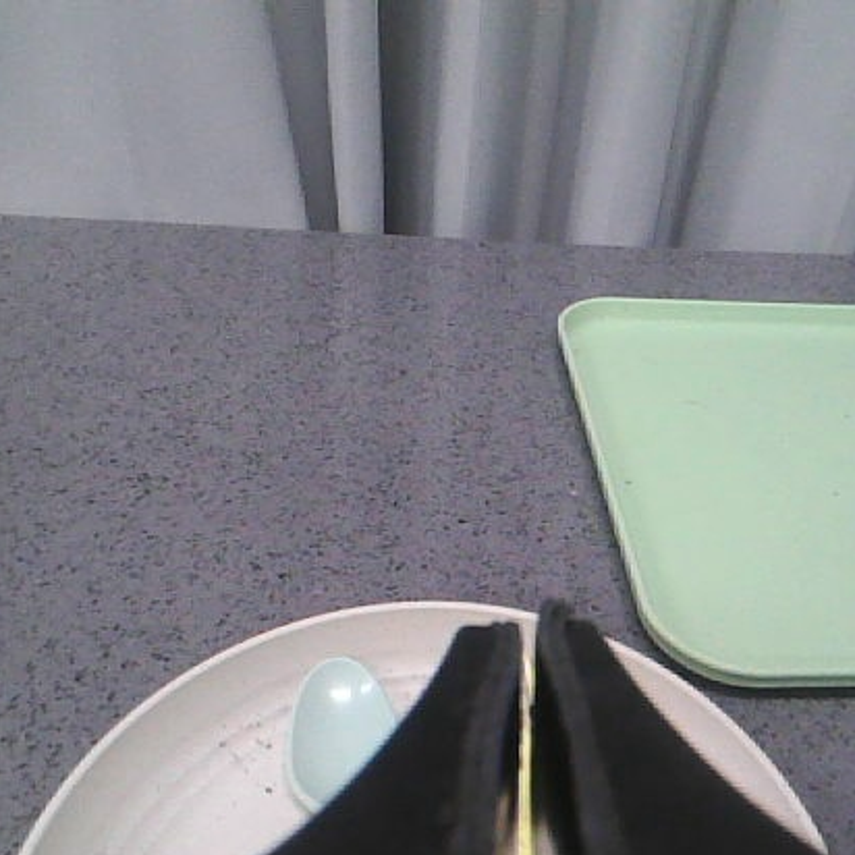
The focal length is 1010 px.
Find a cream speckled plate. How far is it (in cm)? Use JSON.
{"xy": [133, 797], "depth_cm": 26.9}
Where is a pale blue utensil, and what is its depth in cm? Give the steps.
Pixel: (341, 716)
Edge pixels: (286, 770), (376, 681)
Apparent size = √((376 - 286)² + (770 - 681)²) = 127 px
Physical size ≈ 3.5 cm
Depth = focal length · physical size / apparent size = 1010 · 3.5 / 127 = 27.8 cm
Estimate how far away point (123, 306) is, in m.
0.508
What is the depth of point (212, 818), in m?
0.278
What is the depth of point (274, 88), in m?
0.556
